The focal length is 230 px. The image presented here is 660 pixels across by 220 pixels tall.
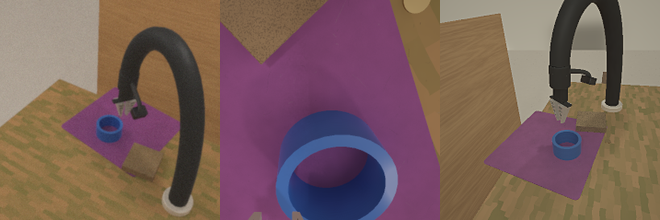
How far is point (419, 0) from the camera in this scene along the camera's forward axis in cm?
18.5

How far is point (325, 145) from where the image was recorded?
0.162m

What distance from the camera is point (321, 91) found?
19.8cm

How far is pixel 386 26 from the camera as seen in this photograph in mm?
188

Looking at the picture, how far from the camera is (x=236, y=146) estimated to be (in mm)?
204
